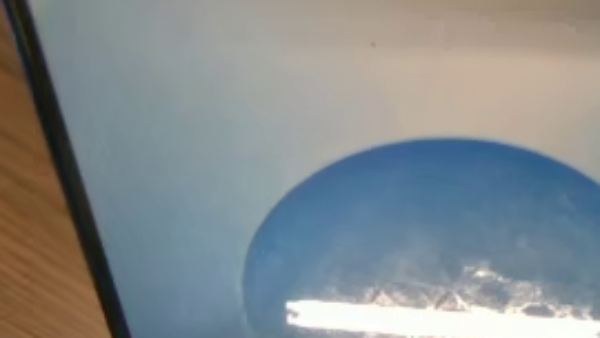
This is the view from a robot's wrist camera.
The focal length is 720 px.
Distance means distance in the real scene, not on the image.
distance between the point at (510, 72) and the point at (494, 265) - 2.1 centimeters
depth reading for the point at (494, 265) - 6.9 centimeters
the point at (510, 72) distance to camera - 5.8 centimeters
measured distance the point at (367, 72) to the point at (474, 254) - 2.2 centimeters
the point at (367, 72) camera depth - 6.0 centimeters
